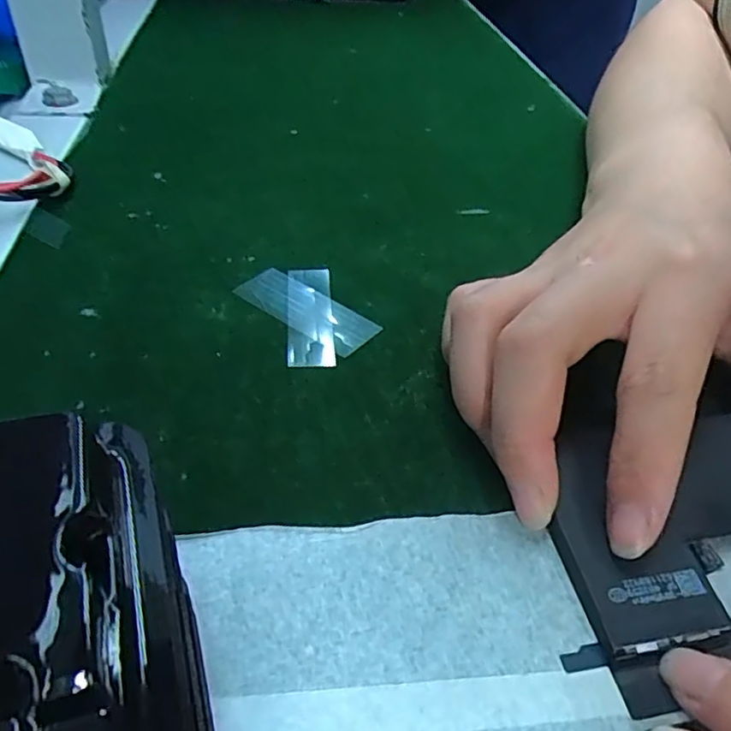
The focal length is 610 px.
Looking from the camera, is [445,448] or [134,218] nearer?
[445,448]

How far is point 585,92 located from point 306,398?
730 mm

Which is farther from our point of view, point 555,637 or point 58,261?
point 58,261

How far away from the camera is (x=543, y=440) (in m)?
0.154

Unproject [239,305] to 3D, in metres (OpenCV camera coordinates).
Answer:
(-0.046, -0.022, 0.224)

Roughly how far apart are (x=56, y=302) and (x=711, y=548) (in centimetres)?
22.2

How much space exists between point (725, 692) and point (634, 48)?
0.316 meters

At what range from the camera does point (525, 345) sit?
0.155 m

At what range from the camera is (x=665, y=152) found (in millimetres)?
225

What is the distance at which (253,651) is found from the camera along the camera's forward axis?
0.439 feet

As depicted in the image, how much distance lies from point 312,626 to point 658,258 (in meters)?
0.132

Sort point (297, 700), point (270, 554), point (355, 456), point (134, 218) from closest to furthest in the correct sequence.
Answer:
point (297, 700) < point (270, 554) < point (355, 456) < point (134, 218)

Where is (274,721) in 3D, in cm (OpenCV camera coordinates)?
(-1.8, 7.2, 12.4)

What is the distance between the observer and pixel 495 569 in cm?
15.2

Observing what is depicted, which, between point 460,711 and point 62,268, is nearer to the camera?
point 460,711

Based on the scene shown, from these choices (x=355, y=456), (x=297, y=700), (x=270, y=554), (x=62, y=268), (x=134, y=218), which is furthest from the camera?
(x=134, y=218)

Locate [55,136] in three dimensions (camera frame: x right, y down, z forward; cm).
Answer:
(-17.4, -12.9, 34.4)

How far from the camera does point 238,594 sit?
0.143 m

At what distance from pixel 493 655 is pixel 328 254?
166 millimetres

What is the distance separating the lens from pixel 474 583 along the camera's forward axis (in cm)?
14.9

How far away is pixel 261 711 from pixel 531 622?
6.3 centimetres

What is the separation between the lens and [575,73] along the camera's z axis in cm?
75.1

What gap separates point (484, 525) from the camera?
161 millimetres
